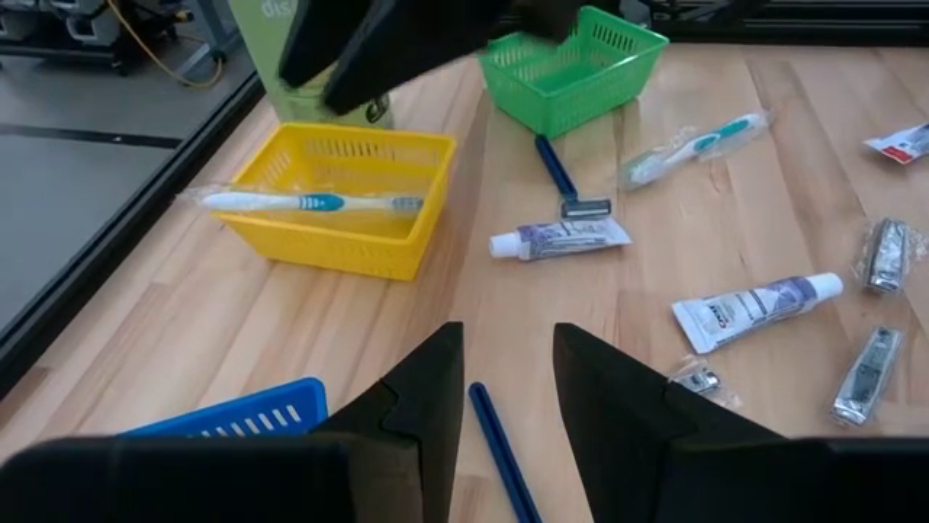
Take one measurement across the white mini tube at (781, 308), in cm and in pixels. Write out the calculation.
Physical size ≈ 9.8 cm
Edge pixels: (684, 329), (837, 296)
Size in the image = √((837 − 684)² + (329 − 296)²) = 157 px
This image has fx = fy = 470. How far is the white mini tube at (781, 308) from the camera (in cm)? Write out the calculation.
Depth = focal length × physical size ÷ size in the image = 470 × 9.8 ÷ 157 = 29.3 cm
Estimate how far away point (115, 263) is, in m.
0.37
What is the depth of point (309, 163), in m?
0.41
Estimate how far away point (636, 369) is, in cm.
7.9
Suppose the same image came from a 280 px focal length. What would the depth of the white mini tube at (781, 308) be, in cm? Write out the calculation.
Depth = focal length × physical size ÷ size in the image = 280 × 9.8 ÷ 157 = 17.5 cm
